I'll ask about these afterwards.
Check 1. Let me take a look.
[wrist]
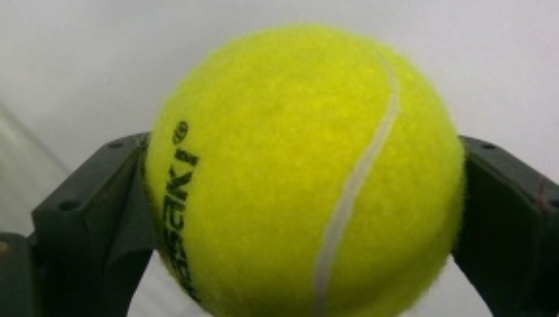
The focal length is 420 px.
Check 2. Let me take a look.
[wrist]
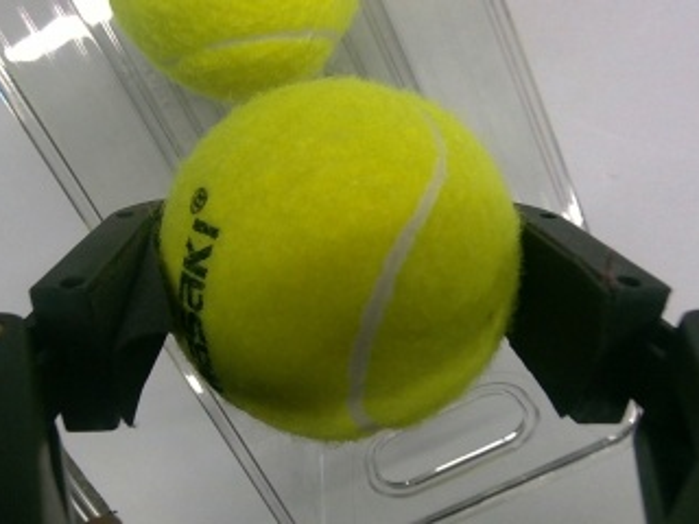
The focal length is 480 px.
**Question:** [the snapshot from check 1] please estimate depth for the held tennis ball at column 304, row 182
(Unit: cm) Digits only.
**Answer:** 6.2

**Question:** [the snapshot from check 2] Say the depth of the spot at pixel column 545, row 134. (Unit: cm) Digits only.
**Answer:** 18.0

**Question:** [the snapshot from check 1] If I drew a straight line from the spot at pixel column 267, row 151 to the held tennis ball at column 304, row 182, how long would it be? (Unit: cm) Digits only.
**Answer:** 0.7

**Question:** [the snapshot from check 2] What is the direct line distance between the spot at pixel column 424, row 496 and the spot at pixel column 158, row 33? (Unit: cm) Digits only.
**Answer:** 20.8

